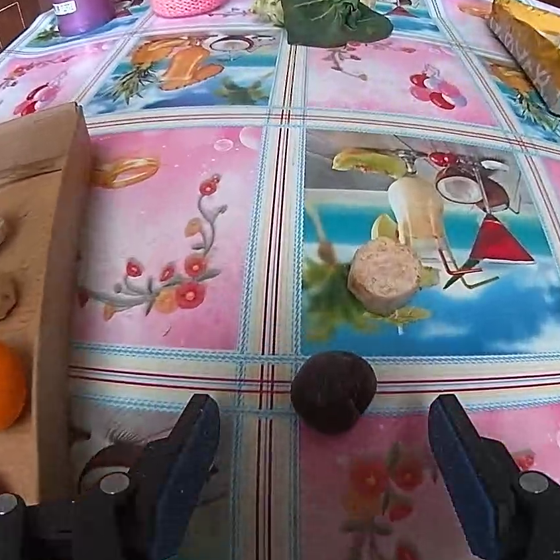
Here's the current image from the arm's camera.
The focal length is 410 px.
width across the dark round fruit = 24 millimetres
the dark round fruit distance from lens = 120 millimetres
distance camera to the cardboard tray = 128 millimetres
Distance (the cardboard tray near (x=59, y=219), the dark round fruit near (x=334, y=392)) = 118 millimetres
